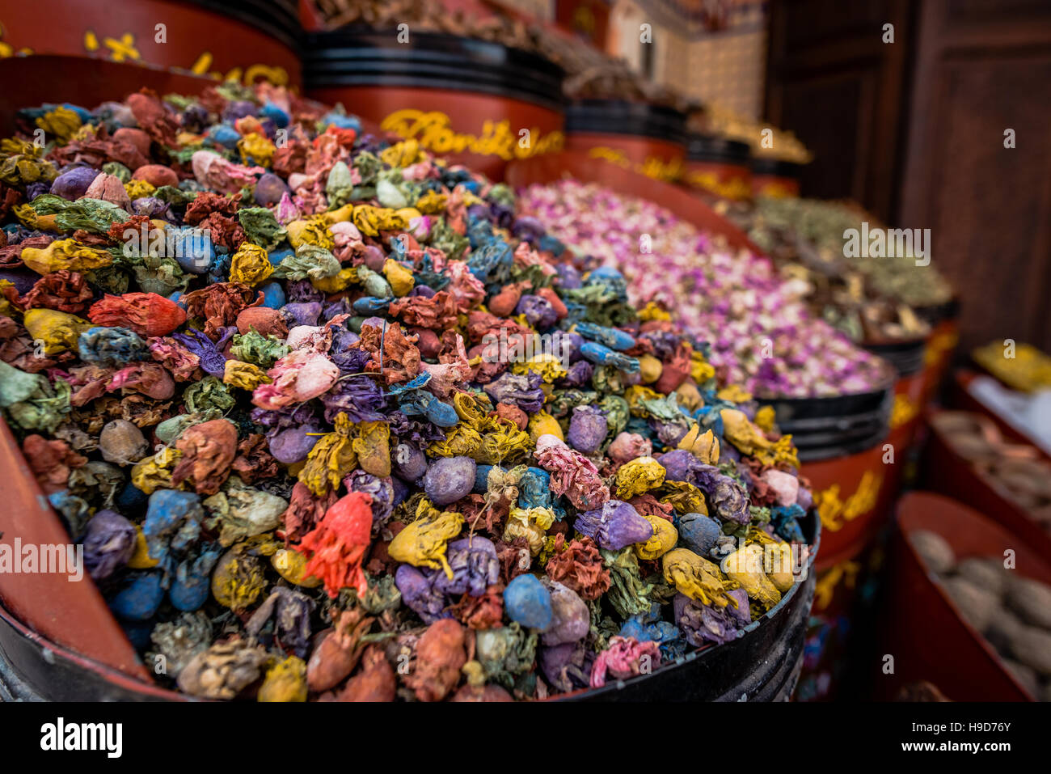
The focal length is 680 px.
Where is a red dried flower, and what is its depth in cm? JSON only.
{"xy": [340, 543], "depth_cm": 27.5}
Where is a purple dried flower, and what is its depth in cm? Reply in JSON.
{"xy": [614, 525], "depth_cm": 30.0}
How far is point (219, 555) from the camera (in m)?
0.284
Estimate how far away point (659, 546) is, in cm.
30.2
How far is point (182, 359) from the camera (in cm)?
30.8
